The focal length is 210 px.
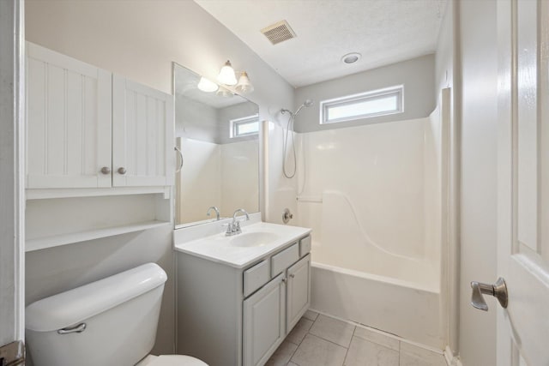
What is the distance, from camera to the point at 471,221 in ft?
3.84

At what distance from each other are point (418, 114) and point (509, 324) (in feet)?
7.61

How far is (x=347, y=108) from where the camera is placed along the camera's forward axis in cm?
272

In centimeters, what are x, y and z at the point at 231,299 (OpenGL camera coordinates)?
(-23, -63, -115)

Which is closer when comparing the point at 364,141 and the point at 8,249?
the point at 8,249

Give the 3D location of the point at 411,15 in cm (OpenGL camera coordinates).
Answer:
(108, 133, -168)

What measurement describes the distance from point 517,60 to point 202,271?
1487 millimetres

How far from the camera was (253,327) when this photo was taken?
3.98ft

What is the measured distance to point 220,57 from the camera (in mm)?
1777

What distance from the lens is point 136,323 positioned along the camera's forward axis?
3.16ft

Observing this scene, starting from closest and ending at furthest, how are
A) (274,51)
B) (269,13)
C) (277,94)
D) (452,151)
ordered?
(452,151), (269,13), (274,51), (277,94)

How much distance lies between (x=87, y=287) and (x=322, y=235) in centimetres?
221

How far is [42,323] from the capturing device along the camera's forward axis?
735 millimetres

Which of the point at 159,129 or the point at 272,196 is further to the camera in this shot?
the point at 272,196

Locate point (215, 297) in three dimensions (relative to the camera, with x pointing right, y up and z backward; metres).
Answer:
(-0.33, -0.65, -1.21)

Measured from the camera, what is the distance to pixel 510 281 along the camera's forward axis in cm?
49

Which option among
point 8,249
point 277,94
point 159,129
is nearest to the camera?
point 8,249

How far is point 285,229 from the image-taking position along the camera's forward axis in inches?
73.9

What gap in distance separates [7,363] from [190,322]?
114 cm

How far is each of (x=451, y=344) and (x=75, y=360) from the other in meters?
2.09

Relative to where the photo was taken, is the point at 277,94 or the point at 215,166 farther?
the point at 277,94

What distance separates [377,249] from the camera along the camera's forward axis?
92.7 inches

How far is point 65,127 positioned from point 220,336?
125 centimetres
